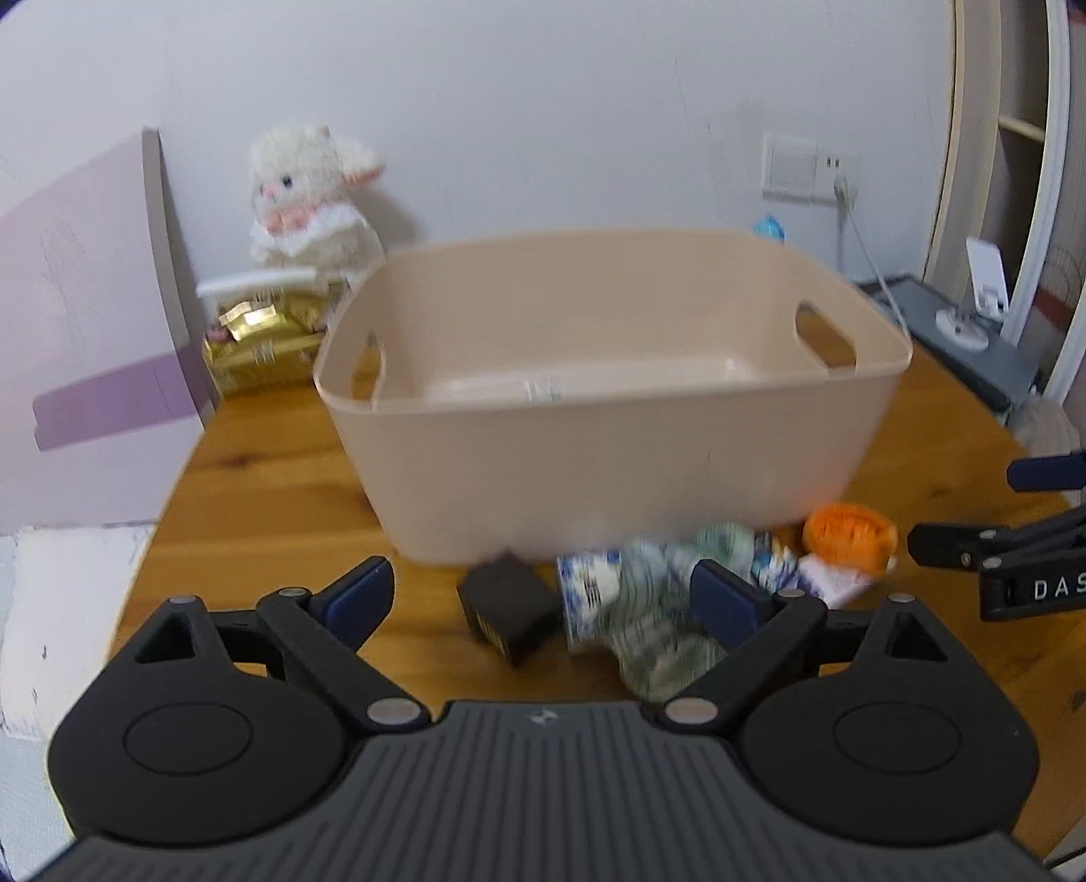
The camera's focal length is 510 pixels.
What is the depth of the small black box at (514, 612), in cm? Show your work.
True size ≈ 4.6 cm
Edge pixels: (470, 571), (543, 640)
Apparent size = √((543 - 470)² + (640 - 571)²) = 100 px
Distance from the camera = focal length × true size / apparent size = 510 × 4.6 / 100 = 23.5 cm
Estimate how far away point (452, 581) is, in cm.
26.0
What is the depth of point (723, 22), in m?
0.438
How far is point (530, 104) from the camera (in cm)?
49.6
